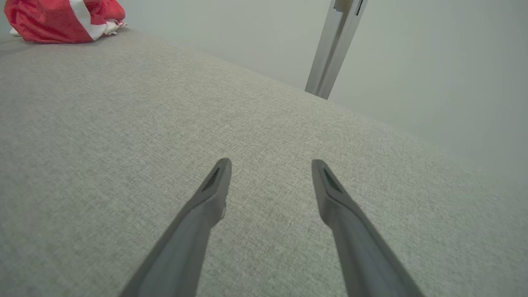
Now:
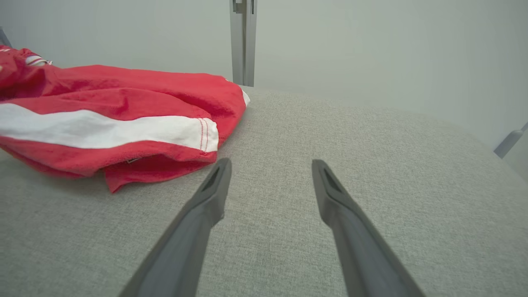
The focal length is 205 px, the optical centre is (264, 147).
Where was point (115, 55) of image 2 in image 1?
[190, 32]
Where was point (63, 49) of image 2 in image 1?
[143, 16]
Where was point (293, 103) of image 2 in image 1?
[410, 151]
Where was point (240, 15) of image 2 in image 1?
[340, 13]
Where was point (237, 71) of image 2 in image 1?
[314, 79]
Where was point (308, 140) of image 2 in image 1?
[456, 241]
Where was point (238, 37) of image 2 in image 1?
[329, 39]
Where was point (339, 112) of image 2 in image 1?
[484, 188]
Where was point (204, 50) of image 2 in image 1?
[284, 46]
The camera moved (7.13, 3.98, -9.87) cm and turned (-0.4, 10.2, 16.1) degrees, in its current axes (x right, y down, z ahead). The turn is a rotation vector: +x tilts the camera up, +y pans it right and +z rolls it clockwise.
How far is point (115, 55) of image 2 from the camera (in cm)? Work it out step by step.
In image 1: (190, 32)
Lens distortion: small
With the camera's turn undone = (190, 32) rotated by (0.4, -10.2, -16.1) degrees = (112, 51)
Shift in y = 51 - 55 = -4 px, too small to triangulate
Depth by eye ≈ 74.7 cm
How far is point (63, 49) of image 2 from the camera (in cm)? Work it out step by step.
In image 1: (143, 16)
Lens distortion: too large to triangulate
Depth by eye ≈ 76.6 cm
